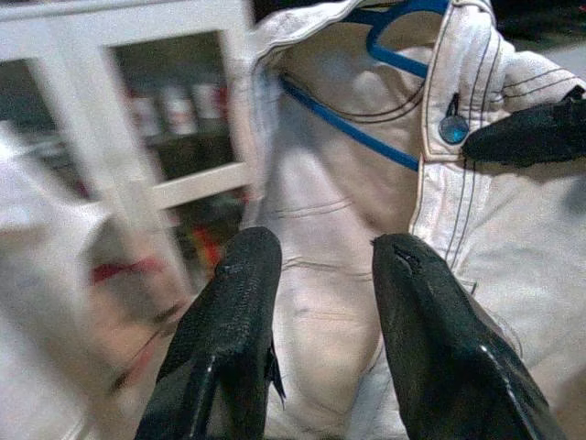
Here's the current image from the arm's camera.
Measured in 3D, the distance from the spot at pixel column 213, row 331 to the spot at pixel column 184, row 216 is 89.6 cm.
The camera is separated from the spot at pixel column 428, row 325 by 6.5 cm.
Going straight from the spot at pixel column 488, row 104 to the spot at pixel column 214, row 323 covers 19.4 cm.
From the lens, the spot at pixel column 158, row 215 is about 86.4 cm away.
